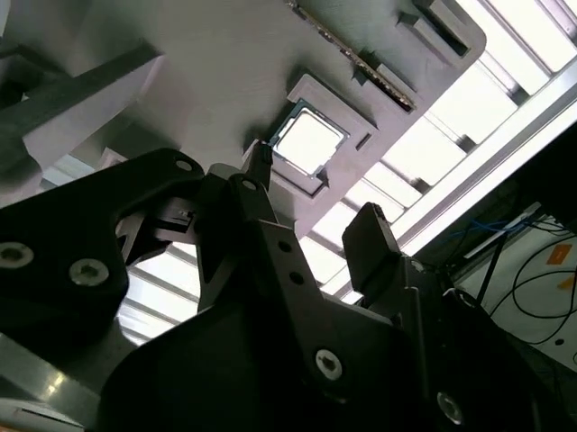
| range the point at column 509, row 309 to the cpu at column 308, row 140 (centimeters) | 151.4 |
| the point at column 233, row 151 distance from the point at column 224, row 64 (centimeters) | 5.4 |
| the cpu at column 308, row 140 depth (from camera) (centimeters) | 21.3 |
| the point at column 379, row 276 to the point at column 396, row 64 straight line (centimeters) | 13.4 |
| the point at column 224, row 64 z distance from camera (centimeters) | 20.2 |
